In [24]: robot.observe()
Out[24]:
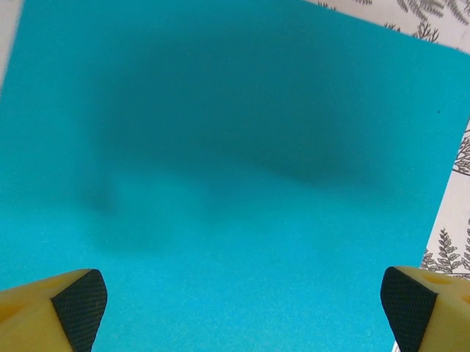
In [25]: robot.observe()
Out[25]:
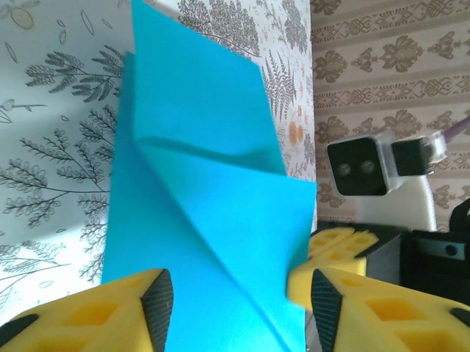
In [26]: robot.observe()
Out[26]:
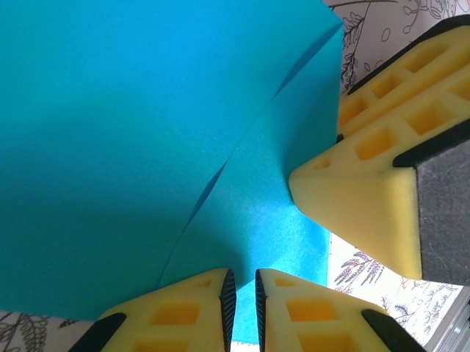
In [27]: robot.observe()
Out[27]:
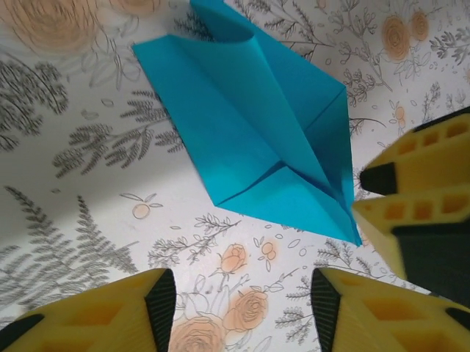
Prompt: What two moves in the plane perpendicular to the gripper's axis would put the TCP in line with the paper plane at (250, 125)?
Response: right 0.6 cm, up 2.2 cm

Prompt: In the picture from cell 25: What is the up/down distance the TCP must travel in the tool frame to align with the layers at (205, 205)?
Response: up 0.5 cm

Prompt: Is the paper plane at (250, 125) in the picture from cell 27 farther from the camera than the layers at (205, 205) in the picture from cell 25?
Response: yes

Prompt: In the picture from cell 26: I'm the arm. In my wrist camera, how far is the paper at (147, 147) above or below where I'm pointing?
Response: up 4.8 cm

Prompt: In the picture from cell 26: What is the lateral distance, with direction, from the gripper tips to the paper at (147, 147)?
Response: left 2.3 cm

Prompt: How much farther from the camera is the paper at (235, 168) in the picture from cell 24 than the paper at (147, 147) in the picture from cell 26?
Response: 5.5 cm

